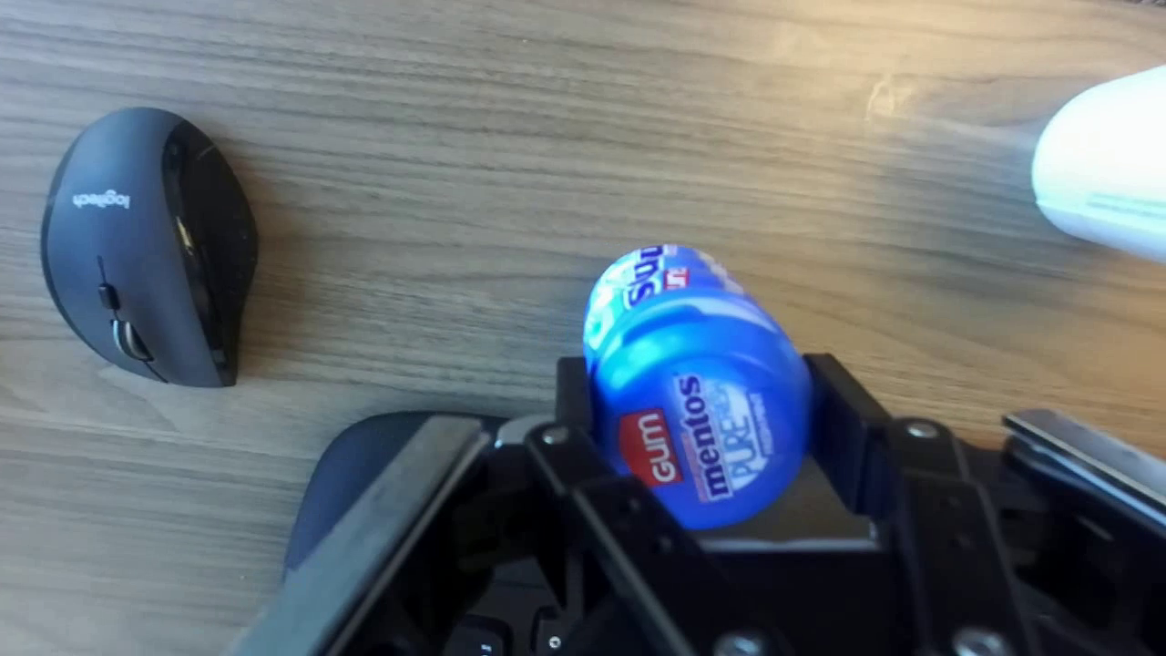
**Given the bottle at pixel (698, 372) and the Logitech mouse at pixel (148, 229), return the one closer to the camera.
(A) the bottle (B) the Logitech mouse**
A

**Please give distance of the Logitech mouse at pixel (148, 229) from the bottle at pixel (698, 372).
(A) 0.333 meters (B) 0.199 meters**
B

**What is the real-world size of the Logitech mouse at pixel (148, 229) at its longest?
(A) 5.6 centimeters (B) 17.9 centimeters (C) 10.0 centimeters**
C

